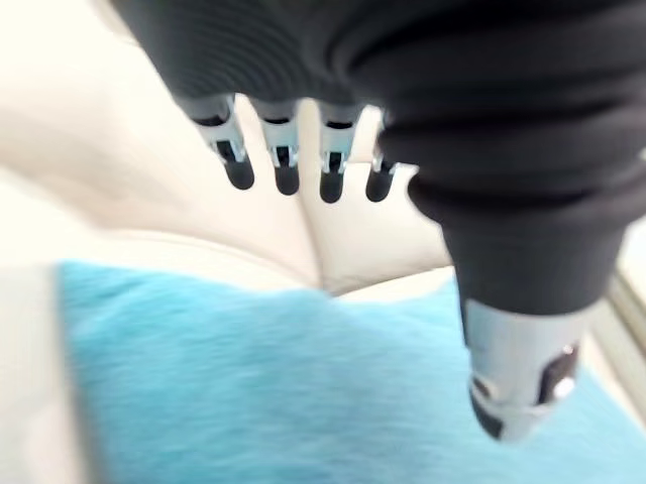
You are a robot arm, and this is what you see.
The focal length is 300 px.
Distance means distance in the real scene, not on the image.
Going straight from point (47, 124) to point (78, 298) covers 11.1 centimeters.
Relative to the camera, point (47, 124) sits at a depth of 17.1 centimeters.
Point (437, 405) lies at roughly 15.6 centimeters from the camera.
